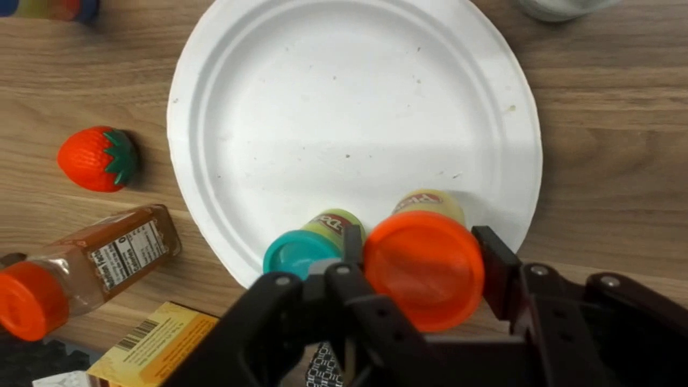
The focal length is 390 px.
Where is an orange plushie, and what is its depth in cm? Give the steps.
Pixel: (94, 159)
Edge pixels: (81, 130), (118, 189)
Apparent size = √((118 - 81)² + (189 - 130)²) = 70 px
Real size ≈ 4.4 cm
Depth = focal length × real size / apparent size = 390 × 4.4 / 70 = 24.5 cm
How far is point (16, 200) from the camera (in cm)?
35.6
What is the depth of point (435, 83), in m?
0.208
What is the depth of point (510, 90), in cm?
18.5
